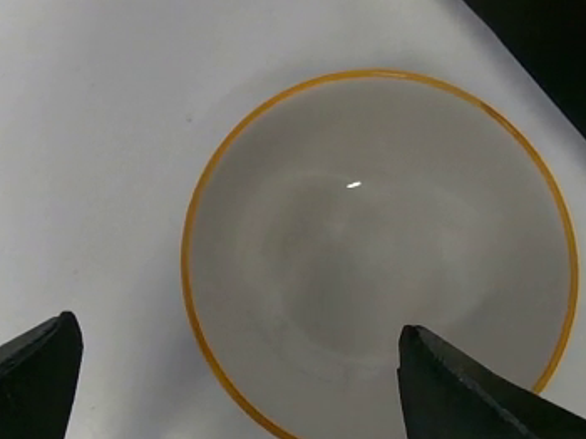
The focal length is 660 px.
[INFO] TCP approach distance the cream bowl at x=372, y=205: 85 mm
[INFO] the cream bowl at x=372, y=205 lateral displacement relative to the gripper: 44 mm to the right
